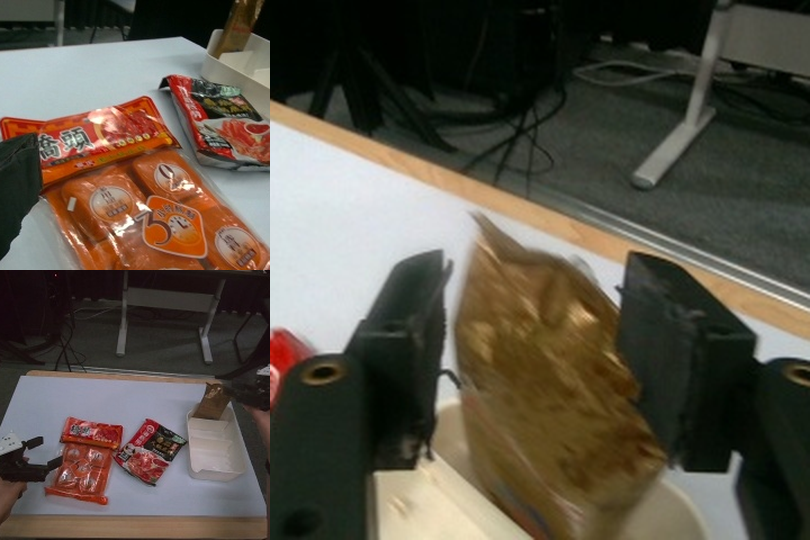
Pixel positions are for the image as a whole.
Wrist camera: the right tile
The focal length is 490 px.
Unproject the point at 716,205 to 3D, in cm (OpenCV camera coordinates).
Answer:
(47.9, -17.6, 140.2)

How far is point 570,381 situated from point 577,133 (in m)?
1.609

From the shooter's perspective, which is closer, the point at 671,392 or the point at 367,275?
the point at 671,392

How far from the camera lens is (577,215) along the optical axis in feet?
4.533

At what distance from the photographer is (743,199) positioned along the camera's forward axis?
1423 mm

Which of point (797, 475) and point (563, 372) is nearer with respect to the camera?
point (797, 475)

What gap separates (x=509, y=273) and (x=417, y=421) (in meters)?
0.065

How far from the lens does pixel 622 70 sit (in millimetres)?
1940

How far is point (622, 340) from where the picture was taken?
0.110 m

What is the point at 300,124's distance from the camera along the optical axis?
0.561m

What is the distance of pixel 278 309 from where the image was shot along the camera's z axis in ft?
1.182

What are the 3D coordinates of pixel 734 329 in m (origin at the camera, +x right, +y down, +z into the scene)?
(0.030, 0.009, 0.079)

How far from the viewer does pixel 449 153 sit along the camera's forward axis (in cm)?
157.4

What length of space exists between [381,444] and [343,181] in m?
0.446

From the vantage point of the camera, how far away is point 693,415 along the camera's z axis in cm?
8.0

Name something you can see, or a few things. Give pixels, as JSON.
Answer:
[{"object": "brown bag", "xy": [550, 394]}]

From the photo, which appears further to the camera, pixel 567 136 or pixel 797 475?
pixel 567 136

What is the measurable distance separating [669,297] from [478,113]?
169.8 centimetres
